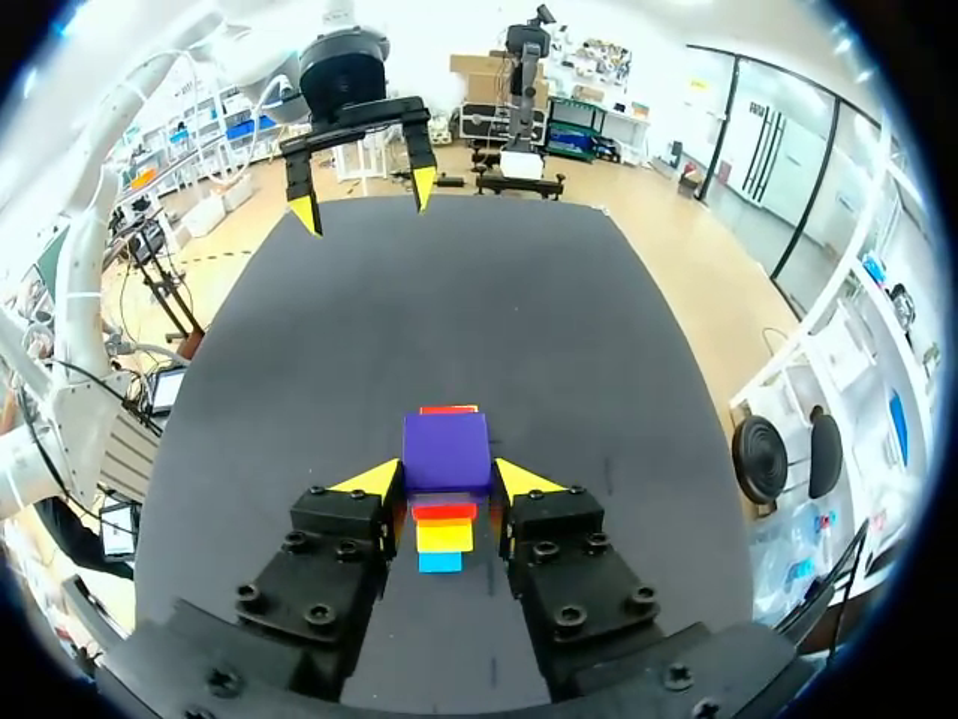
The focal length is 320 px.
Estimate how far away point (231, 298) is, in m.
0.385
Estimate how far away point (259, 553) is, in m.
0.194
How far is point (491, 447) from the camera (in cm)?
27.4
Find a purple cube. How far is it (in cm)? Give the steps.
Pixel: (445, 451)
Opposite edges: (403, 449), (490, 451)
Apparent size = √((490 - 403)² + (451 - 449)²) = 87 px
True size ≈ 2.9 cm
Distance from the camera = focal length × true size / apparent size = 320 × 2.9 / 87 = 10.7 cm
